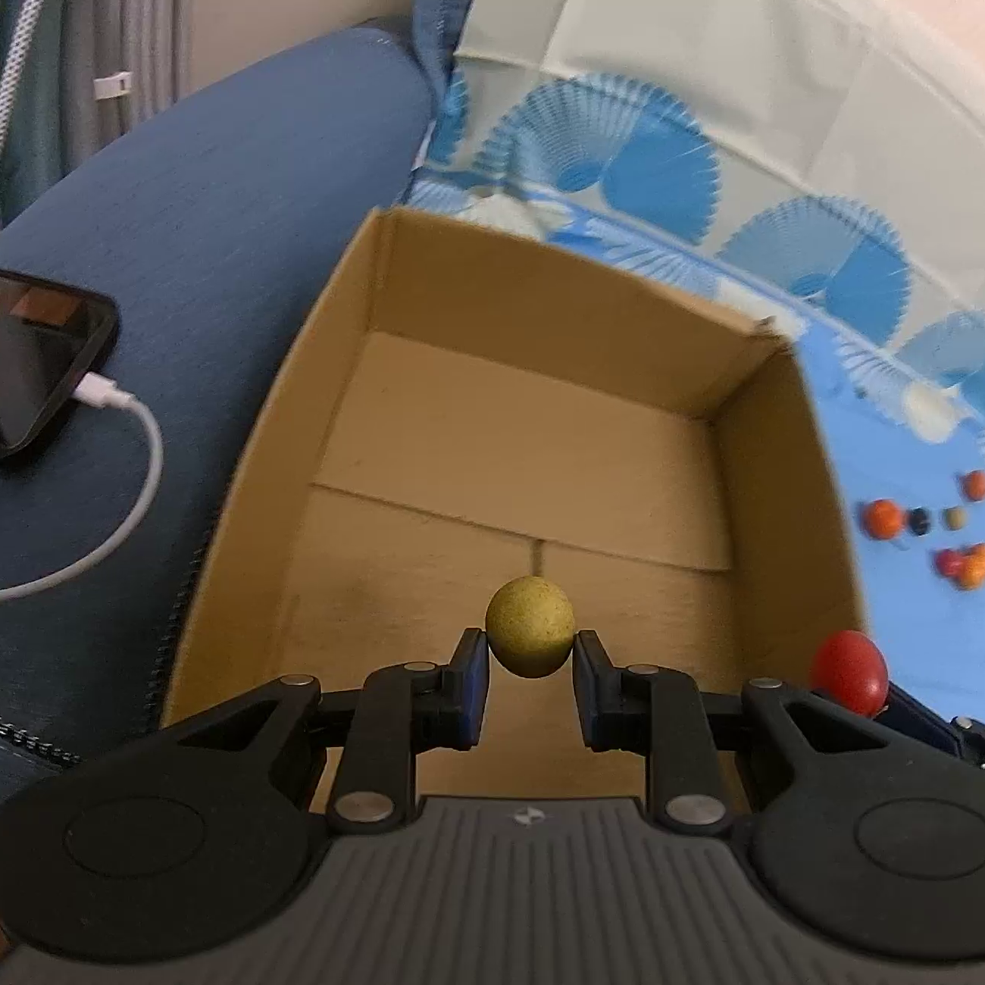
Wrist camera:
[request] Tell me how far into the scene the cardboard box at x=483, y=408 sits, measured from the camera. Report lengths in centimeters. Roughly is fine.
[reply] Roughly 36 centimeters.
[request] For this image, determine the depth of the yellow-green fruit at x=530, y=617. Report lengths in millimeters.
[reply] Roughly 136 millimeters.
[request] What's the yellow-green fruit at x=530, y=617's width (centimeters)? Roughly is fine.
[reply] Roughly 2 centimeters.
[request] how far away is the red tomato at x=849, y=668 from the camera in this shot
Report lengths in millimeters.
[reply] Roughly 165 millimeters.
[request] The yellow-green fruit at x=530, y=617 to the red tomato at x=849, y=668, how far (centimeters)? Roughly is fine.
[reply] Roughly 12 centimeters.
